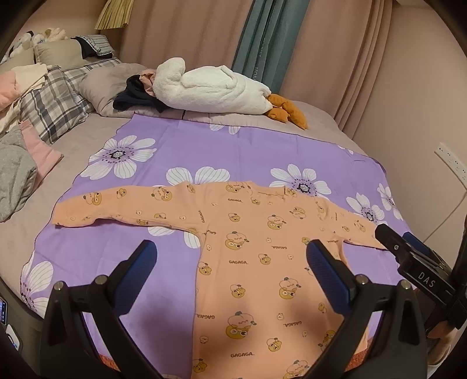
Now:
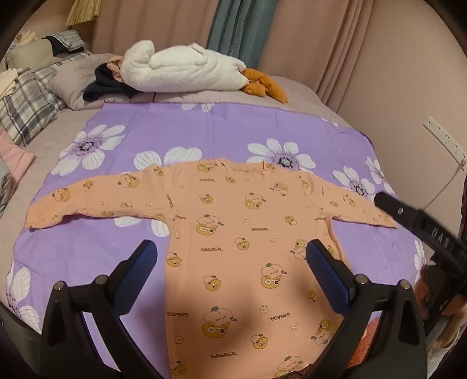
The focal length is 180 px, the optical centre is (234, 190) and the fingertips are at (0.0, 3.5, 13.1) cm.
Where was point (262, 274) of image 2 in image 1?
[280, 286]
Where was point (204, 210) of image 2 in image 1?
[232, 227]
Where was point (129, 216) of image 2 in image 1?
[163, 226]
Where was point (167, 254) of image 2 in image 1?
[199, 263]
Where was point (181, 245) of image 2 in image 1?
[211, 256]
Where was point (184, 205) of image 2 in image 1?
[215, 221]
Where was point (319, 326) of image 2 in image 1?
[326, 335]
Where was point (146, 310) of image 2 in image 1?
[177, 311]
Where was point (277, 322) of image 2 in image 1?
[290, 328]
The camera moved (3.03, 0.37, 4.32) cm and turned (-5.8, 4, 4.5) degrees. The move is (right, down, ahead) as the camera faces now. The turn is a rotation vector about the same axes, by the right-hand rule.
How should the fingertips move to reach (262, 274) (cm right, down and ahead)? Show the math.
Match in image 1: (280, 286)
Lens distortion: too large to triangulate
Estimated depth ≈ 26.2 cm
Right of the camera ≈ 4.6 cm
Down from the camera ≈ 13.3 cm
Offset = (right, down, depth) − fingertips = (4.6, 13.3, 26.2) − (0.0, 3.5, 13.1) = (4.6, 9.8, 13.1) cm
Would closing now pinch that exact spot? no
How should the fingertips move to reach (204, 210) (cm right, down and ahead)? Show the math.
Match in image 1: (232, 227)
Lens distortion: small
With the camera's turn undone = (232, 227) rotated by (5.8, -4, -4.5) degrees = (222, 209)
Parallax in x = 222 − 204 = 18 px
Pixels from centre = 222 − 234 = -12 px
Depth = (focal length × move right − pixels from centre × move ahead) / parallax = (180 × 3.03 − (-12) × 4.32) / 18 = (545.4 − (-51.84)) / 18 = 597.24 / 18 = 33.2 cm
Right of the camera = (x − centre x) × depth / focal length = (204 − 234) × 33.2 / 180 = -5.5 cm
Down from the camera = (y − centre y) × depth / focal length = (210 − 190) × 33.2 / 180 = 3.7 cm
Offset = (right, down, depth) − fingertips = (-5.5, 3.7, 33.2) − (0.0, 3.5, 13.1) = (-5.5, 0.2, 20.1) cm
Would closing now pinch that exact spot? no
